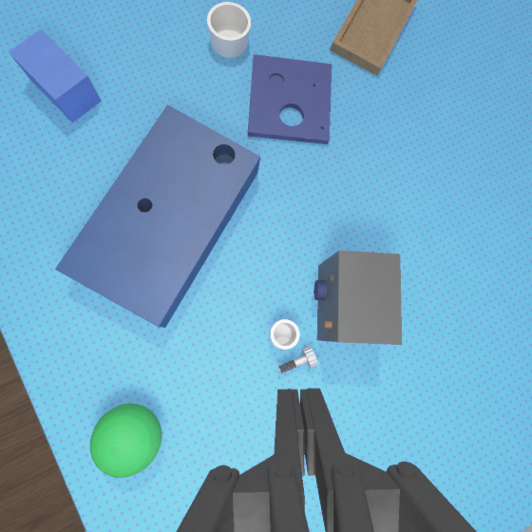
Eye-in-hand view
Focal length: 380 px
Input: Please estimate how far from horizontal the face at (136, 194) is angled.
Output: 1 degree
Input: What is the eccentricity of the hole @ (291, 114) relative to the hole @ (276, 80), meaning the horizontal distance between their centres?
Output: 51 millimetres
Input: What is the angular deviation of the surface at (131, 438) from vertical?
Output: 65 degrees
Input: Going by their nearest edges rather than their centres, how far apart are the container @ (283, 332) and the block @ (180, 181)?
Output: 103 millimetres
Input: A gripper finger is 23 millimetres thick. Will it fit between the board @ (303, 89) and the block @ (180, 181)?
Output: yes
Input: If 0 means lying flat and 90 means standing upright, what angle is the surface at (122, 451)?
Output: 8 degrees
